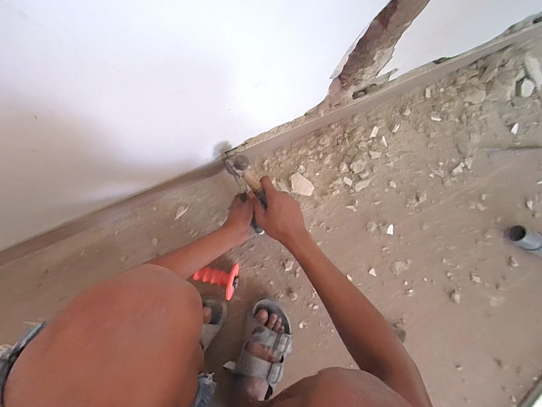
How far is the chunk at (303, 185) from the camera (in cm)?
59.7
